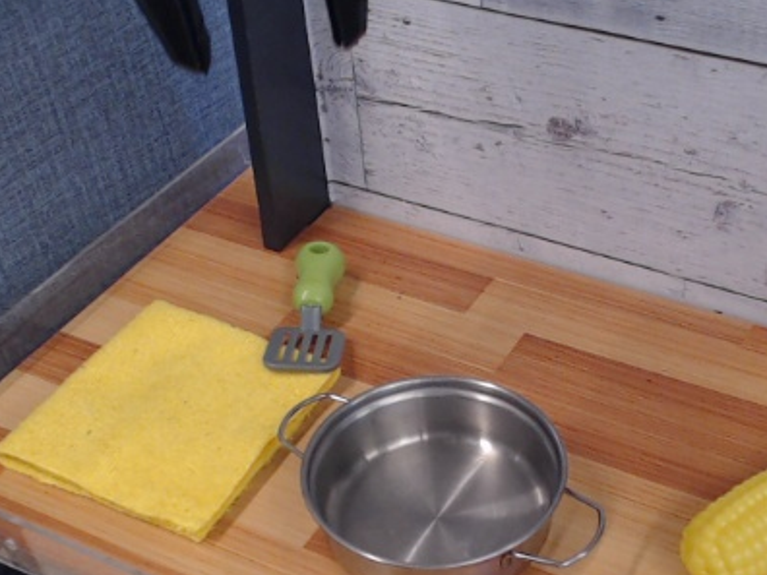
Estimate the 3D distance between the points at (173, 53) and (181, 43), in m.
0.005
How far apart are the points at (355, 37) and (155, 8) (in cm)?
6.6
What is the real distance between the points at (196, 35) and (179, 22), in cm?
1.5
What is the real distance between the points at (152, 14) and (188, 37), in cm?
1.4
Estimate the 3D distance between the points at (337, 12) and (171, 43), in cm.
5.7
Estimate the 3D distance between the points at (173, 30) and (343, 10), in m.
0.057
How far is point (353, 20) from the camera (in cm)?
40.2
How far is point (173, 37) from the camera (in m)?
0.397
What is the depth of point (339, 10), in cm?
39.8
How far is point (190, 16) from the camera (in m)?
0.403
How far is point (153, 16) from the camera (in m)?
0.389
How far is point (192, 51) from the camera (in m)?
0.403
